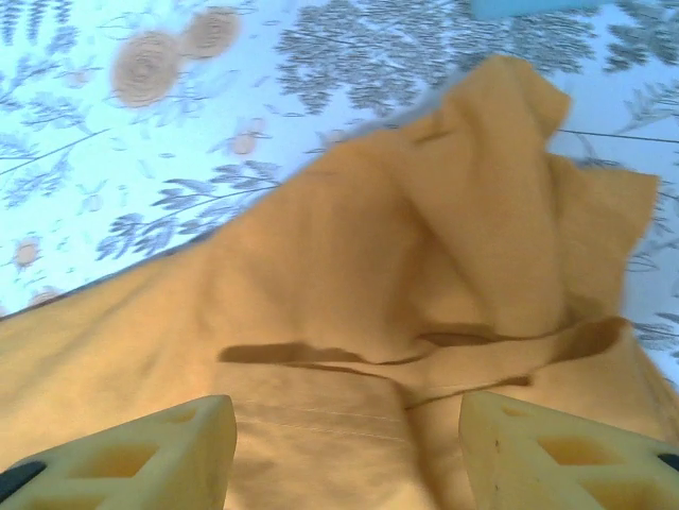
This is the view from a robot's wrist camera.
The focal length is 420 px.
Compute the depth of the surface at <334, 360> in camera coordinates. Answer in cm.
The depth is 15.4 centimetres.
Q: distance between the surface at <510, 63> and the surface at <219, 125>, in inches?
Just about 5.4 inches.
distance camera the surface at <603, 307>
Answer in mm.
148 millimetres.
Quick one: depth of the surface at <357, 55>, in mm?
It's roughly 198 millimetres from the lens.
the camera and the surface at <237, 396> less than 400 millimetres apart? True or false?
True
